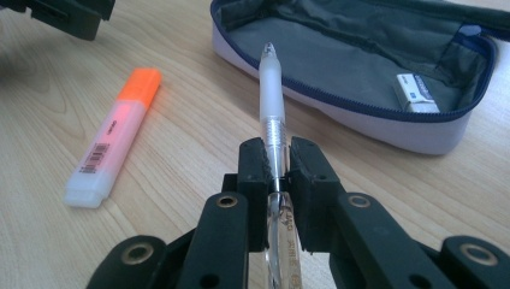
The width of the orange-capped highlighter is 2.5 centimeters.
The Euclidean distance from the open pencil case at x=361, y=54 to the orange-capped highlighter at x=114, y=141 measures 21.5 centimeters.
Looking at the open pencil case and the orange-capped highlighter, the camera sits closer to the orange-capped highlighter.
The small white eraser sits 18.8 centimeters from the camera.
